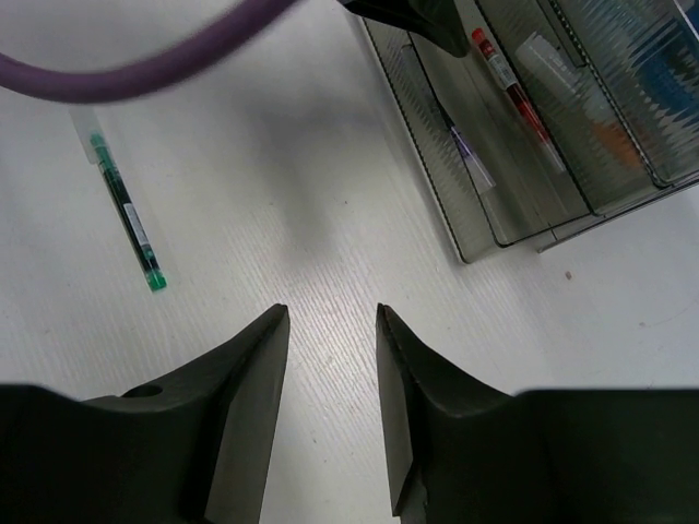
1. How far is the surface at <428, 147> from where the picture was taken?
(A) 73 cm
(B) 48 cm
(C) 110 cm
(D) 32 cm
(D)
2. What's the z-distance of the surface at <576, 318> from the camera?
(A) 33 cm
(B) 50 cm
(A)
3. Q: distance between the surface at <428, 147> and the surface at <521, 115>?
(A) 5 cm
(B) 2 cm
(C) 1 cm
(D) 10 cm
(D)
